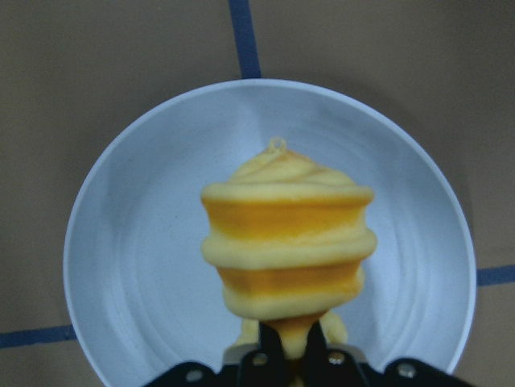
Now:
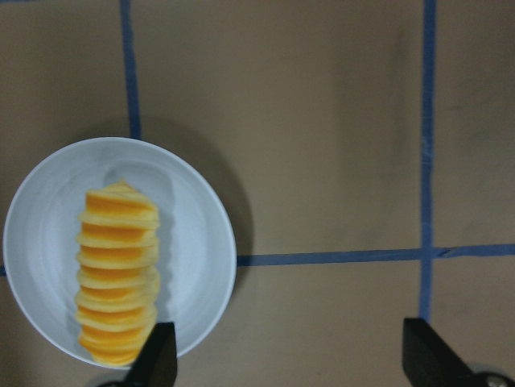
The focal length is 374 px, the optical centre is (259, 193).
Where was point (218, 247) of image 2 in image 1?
[422, 262]
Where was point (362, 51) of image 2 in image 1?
out of view
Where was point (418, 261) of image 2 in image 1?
out of view
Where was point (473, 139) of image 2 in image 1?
out of view
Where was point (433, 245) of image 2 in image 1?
out of view
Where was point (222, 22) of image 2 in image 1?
out of view
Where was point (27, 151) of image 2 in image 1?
[85, 128]
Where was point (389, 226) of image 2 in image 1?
out of view
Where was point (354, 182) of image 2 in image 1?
out of view
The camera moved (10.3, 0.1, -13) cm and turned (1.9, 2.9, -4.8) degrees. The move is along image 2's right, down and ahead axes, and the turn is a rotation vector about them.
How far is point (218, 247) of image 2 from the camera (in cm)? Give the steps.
In image 1: (422, 262)
Lens distortion: small
Corrected for the turn = (422, 262) rotated by (-1.9, -2.9, 4.8) degrees = (394, 286)
Parallax in x = 394 - 218 = 176 px
Pixels from centre = 394 - 259 = 135 px
Depth = (focal length * move right - pixels from centre * move ahead) / parallax = (374 * 10.3 - 135 * (-13)) / 176 = (3852.2 - (-1755)) / 176 = 5607.2 / 176 = 31.9 cm
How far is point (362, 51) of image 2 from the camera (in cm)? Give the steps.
In image 1: out of view, so can't triangulate
Depth by eye: about 29.7 cm
